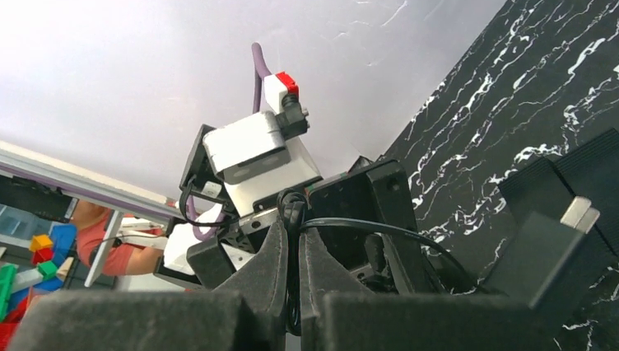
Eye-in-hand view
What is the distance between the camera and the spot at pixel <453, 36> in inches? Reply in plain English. The spot at pixel <453, 36> sits about 26.5in away.
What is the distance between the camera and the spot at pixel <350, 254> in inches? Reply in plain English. The spot at pixel <350, 254> sits about 9.9in away.
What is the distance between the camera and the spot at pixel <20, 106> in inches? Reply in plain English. The spot at pixel <20, 106> sits about 24.1in away.
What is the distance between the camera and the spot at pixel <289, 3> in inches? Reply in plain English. The spot at pixel <289, 3> sits about 23.3in away.
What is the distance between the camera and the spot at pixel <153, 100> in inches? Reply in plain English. The spot at pixel <153, 100> sits about 25.4in away.
